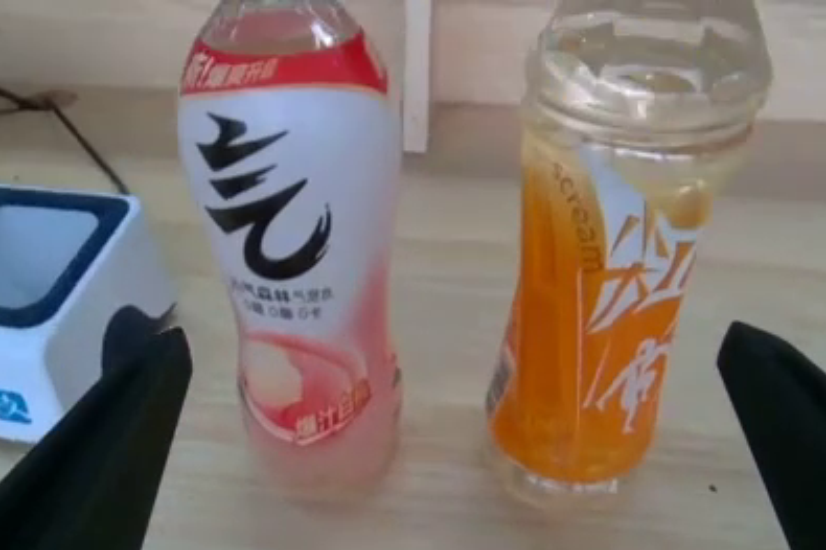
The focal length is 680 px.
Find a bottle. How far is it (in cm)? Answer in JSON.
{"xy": [289, 111], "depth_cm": 17.3}
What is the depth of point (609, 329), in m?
0.22
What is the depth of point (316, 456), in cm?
25.9
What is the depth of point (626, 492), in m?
0.28
